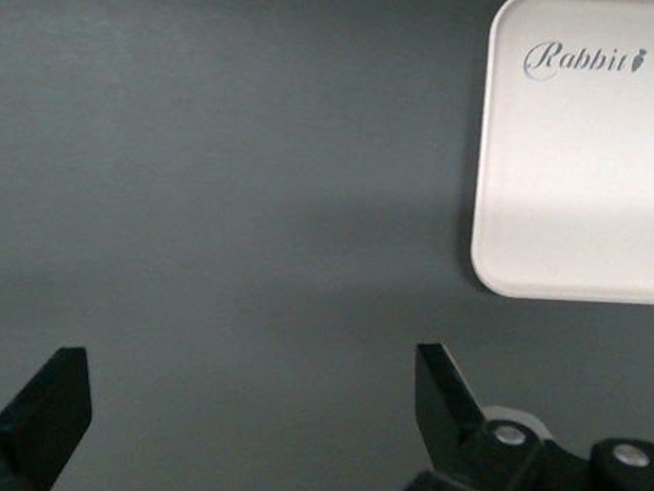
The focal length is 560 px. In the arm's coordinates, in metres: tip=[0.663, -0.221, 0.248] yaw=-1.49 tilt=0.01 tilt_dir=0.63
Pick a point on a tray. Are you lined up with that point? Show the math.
Tray: pixel (617, 165)
Going straight down, the gripper lands at: (278, 227)
Gap right in the image ≈ 0.251 m
Gap up in the image ≈ 0.041 m
Image right, in the arm's axes = (cos(yaw), sin(yaw)) = (cos(-1.49), sin(-1.49)) = (0.081, -0.997)
Image up, in the arm's axes = (-sin(yaw), cos(yaw)) = (0.997, 0.081)
Move = gap right × image right + gap up × image up = 0.251 × (0.081, -0.997) + 0.041 × (0.997, 0.081) = (0.061, -0.247) m
Goal = tip + move = (0.663, -0.221) + (0.061, -0.247) = (0.724, -0.468) m
Length of the move = √(0.061² + (-0.247)²) = 0.254 m
Lined up (within 0.02 m)? 0.254 ≥ 0.02, so no
